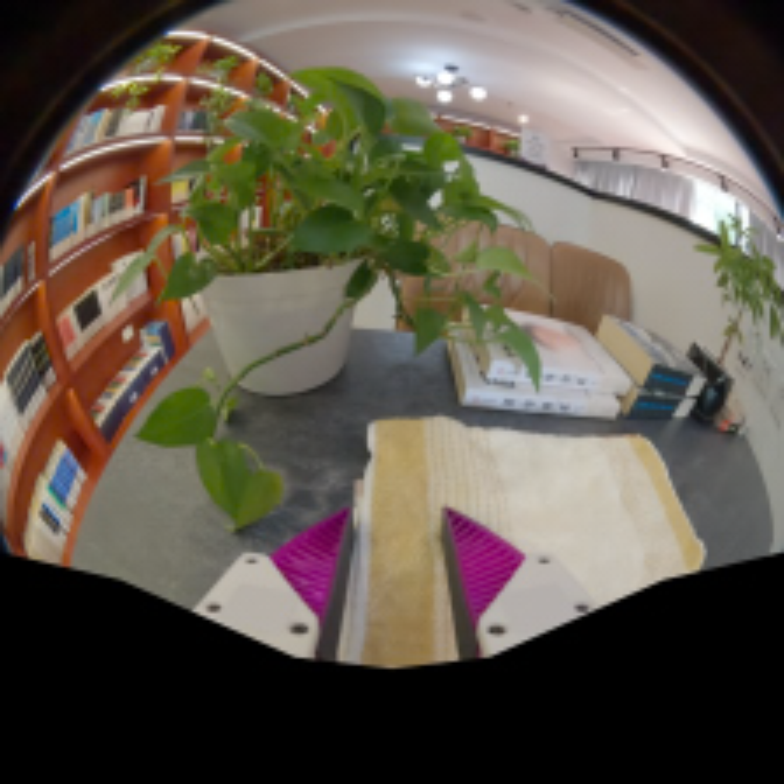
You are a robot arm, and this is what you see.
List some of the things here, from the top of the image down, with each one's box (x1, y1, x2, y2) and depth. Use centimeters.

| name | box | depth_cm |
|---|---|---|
| brown chair | [402, 224, 550, 315] | 76.2 |
| brown chair | [550, 242, 630, 332] | 82.5 |
| white plant pot | [203, 262, 357, 396] | 22.4 |
| book | [476, 312, 630, 396] | 33.0 |
| book | [448, 340, 620, 420] | 30.3 |

